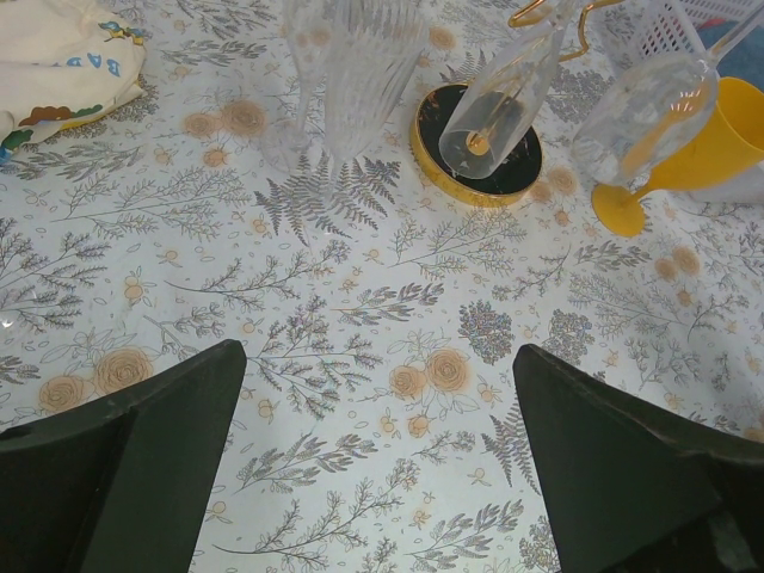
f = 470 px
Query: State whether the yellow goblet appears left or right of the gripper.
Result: Right.
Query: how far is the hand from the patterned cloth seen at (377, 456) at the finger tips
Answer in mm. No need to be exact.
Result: 250 mm.
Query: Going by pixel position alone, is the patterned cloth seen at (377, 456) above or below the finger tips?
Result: Below.
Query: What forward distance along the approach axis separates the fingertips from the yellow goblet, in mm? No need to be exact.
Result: 275 mm.
